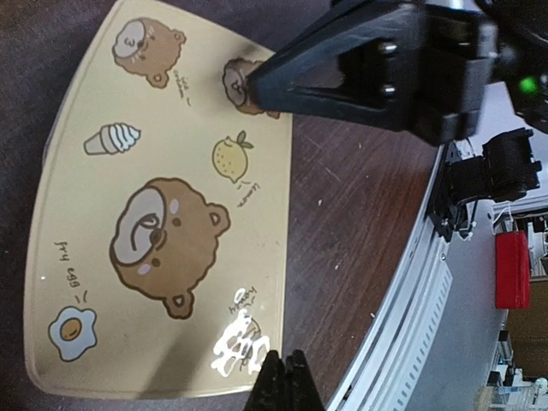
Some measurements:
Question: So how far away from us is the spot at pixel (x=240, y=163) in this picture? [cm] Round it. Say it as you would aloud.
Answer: Fourteen centimetres.

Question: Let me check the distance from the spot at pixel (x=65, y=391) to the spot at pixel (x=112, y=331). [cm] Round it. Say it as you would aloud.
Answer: Three centimetres.

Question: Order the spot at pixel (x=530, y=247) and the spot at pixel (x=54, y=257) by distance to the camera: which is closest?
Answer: The spot at pixel (x=54, y=257).

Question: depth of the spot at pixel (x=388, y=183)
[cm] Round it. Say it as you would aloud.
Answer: Thirty centimetres.

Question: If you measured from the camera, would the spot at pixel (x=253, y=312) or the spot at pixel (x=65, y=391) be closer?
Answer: The spot at pixel (x=65, y=391).

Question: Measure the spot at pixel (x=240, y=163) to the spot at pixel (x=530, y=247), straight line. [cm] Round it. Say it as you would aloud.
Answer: One hundred twenty-six centimetres.

